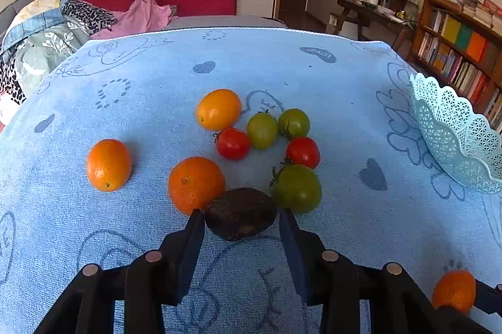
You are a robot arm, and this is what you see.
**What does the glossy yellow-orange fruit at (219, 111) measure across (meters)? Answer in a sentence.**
The width across the glossy yellow-orange fruit at (219, 111) works out to 0.043 m.

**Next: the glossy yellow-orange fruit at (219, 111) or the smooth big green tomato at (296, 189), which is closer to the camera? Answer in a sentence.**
Looking at the glossy yellow-orange fruit at (219, 111) and the smooth big green tomato at (296, 189), the camera sits closer to the smooth big green tomato.

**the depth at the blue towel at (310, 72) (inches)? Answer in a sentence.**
From the viewpoint of this photo, the blue towel at (310, 72) is 11.8 in away.

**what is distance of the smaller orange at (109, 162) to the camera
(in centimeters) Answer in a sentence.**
Seen from the camera, the smaller orange at (109, 162) lies at a depth of 13.8 cm.

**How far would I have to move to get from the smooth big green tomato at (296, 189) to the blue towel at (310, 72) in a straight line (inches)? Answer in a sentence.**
The segment joining the smooth big green tomato at (296, 189) and the blue towel at (310, 72) has a length of 9.0 in.

